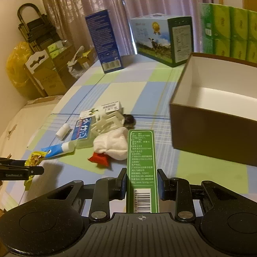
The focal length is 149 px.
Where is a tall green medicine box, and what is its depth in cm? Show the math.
Location: (141, 158)
Edge pixels: (126, 171), (156, 171)
Size in pixels = 156 − 126 = 30 px
Physical size ≈ 2.6 cm
Depth = focal length × physical size ÷ size in pixels = 149 × 2.6 ÷ 30 = 12.9 cm
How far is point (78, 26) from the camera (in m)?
1.23
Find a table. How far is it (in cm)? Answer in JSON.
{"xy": [122, 93], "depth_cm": 46.9}
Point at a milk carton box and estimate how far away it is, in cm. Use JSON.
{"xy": [160, 41], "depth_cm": 47.9}
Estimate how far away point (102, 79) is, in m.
0.56
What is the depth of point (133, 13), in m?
1.05
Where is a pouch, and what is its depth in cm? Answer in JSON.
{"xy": [35, 159], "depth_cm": 28.8}
